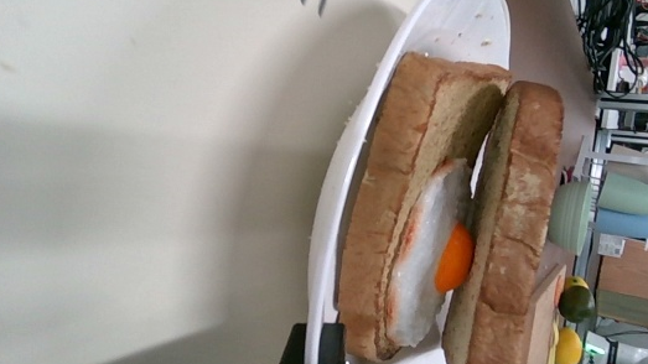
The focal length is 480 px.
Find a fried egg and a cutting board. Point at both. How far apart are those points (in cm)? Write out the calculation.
Fried egg: pixel (436, 248), depth ≈ 19.9 cm
Cutting board: pixel (542, 316), depth ≈ 78.6 cm
Gap across the image ≈ 35.3 cm
Depth gap = 78.6 - 19.9 = 58.7 cm
Distance = √(gap across the image² + depth gap²) = √(35.3² + 58.7²) = 68.5 cm
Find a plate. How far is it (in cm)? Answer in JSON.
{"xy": [459, 22], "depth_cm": 21.0}
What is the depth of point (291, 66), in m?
0.177
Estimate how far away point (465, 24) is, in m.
0.214
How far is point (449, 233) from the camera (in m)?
0.204
